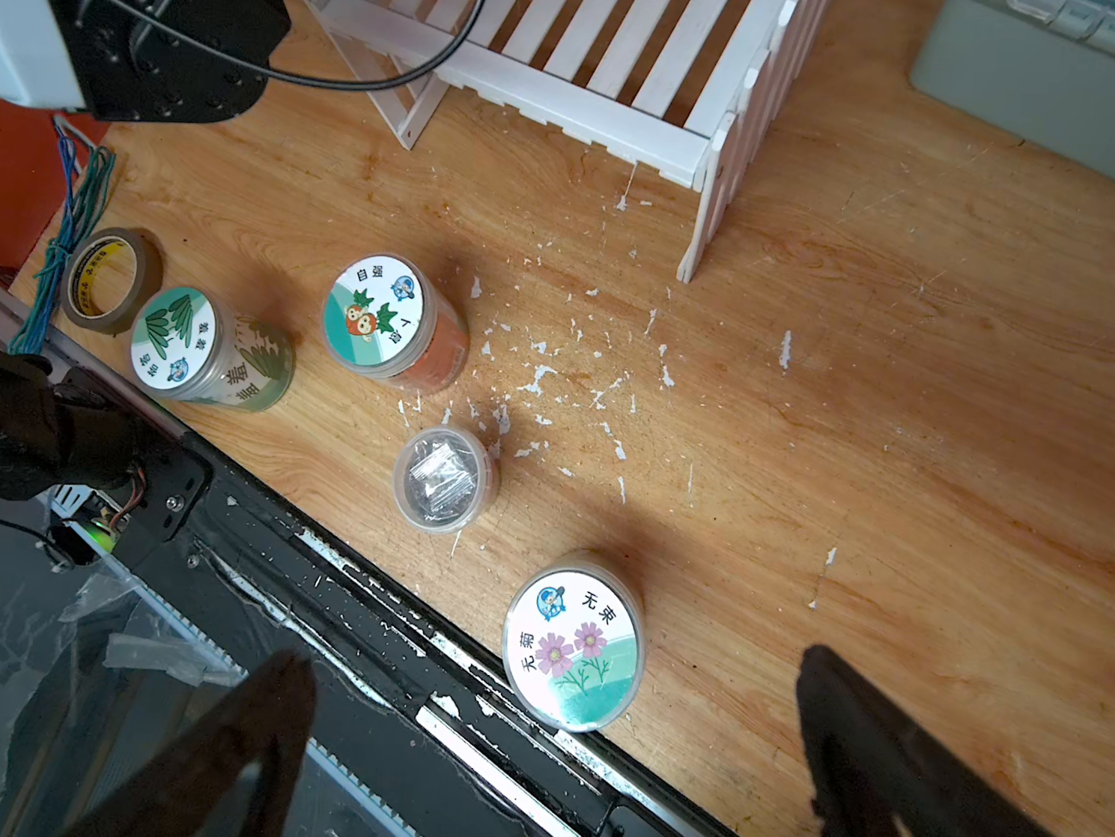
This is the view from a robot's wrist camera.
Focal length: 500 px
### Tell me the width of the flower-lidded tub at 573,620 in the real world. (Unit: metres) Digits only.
0.087

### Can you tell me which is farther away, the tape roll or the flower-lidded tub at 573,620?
tape roll

